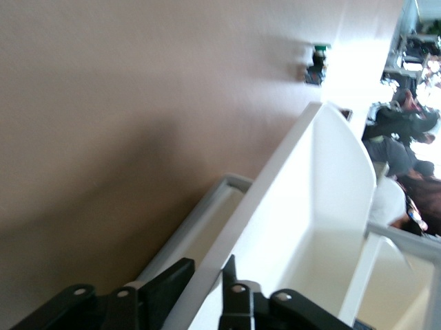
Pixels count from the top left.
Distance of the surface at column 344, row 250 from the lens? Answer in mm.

331 millimeters.

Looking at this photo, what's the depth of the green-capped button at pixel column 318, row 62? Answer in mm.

528 millimeters.

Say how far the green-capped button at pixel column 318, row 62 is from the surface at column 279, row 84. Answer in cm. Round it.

13 centimeters.

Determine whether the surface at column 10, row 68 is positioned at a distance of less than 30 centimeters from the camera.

Yep.

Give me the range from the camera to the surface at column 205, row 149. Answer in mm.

356 millimeters.

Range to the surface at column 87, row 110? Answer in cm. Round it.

22 centimeters.

